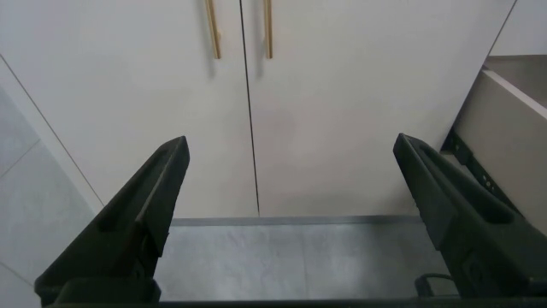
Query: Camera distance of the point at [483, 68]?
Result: approximately 51.6 cm
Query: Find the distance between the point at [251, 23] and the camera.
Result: approximately 42.4 cm
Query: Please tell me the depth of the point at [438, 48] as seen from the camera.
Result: approximately 46.2 cm
